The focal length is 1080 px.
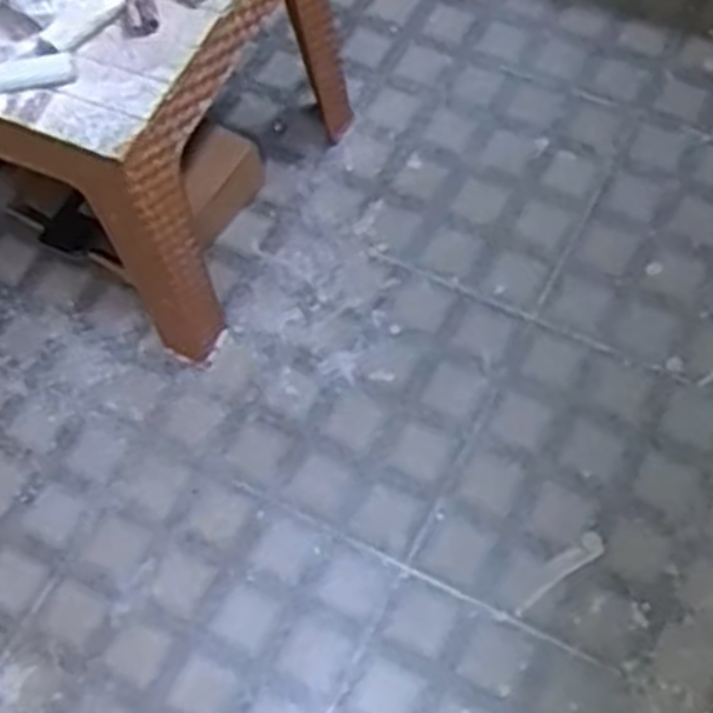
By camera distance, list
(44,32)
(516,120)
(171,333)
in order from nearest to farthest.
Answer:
(44,32) < (171,333) < (516,120)

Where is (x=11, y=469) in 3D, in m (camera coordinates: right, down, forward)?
(-0.455, 0.149, 1.413)

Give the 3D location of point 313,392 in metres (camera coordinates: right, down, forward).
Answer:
(-0.059, 0.049, 1.474)

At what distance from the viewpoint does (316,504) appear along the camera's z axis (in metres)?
1.40

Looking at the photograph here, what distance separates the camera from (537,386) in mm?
1463

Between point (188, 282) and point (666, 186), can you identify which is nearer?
point (188, 282)

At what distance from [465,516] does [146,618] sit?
423 millimetres

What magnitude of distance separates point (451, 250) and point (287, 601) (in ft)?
1.83

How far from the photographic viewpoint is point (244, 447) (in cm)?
143.9

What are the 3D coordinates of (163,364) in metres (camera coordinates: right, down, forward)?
(-0.268, 0.012, 1.490)

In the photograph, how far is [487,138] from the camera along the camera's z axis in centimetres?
164.8

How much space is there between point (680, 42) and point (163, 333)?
0.95m

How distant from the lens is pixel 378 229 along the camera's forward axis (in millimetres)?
1586

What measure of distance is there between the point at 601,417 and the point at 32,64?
83.4 centimetres

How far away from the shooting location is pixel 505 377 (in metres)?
1.48

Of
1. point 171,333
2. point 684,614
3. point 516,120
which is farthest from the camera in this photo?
point 516,120

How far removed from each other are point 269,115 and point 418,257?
1.114 feet

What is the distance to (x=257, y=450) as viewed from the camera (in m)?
1.43

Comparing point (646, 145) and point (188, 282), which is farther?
point (646, 145)

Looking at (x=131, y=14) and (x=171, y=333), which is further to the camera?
(x=171, y=333)

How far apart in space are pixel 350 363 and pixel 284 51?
1.834 ft

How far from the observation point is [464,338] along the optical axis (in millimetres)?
1507

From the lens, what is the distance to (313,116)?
1.66 m
